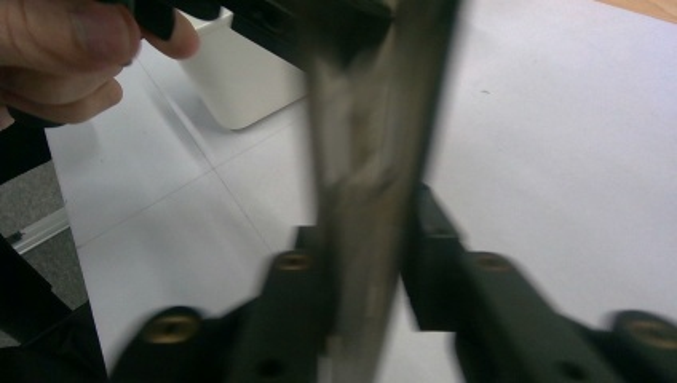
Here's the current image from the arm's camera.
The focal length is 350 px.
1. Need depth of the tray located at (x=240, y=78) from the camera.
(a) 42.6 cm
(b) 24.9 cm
b
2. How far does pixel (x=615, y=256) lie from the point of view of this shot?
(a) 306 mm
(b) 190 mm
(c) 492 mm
b
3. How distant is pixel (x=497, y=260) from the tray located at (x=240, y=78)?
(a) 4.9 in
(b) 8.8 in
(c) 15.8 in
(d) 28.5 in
b
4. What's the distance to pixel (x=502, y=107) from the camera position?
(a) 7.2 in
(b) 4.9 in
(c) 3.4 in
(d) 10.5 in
d
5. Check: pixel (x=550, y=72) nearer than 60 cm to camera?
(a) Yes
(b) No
a
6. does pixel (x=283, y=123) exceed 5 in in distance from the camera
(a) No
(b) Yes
b
